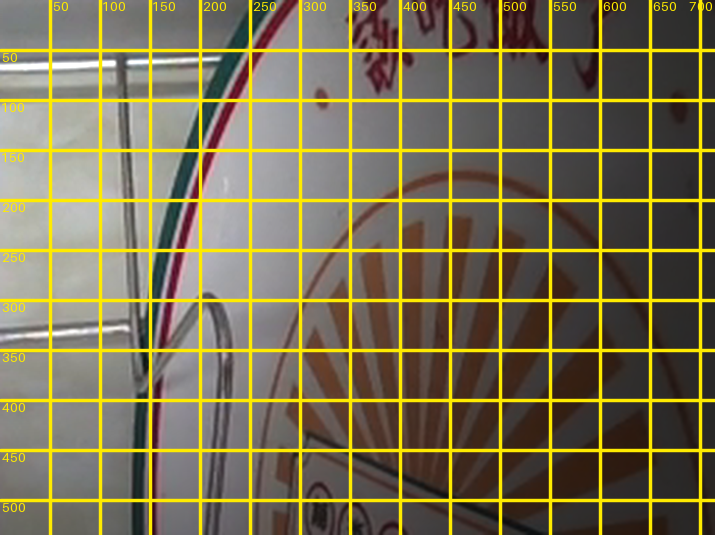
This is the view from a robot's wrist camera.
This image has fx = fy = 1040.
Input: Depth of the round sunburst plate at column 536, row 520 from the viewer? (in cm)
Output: 12.8 cm
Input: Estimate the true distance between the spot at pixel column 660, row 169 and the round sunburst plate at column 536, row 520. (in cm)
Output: 4.7 cm
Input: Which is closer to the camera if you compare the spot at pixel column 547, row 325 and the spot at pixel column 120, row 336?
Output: the spot at pixel column 547, row 325
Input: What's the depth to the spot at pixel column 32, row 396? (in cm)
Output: 24.2 cm
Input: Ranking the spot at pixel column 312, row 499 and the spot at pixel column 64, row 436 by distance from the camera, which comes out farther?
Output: the spot at pixel column 64, row 436
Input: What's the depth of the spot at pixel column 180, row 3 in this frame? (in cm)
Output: 25.0 cm
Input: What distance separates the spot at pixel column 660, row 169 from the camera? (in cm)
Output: 10.9 cm
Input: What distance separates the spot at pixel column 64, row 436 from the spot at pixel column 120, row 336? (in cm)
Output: 2.6 cm
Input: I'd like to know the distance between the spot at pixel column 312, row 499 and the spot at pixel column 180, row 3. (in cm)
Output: 12.6 cm
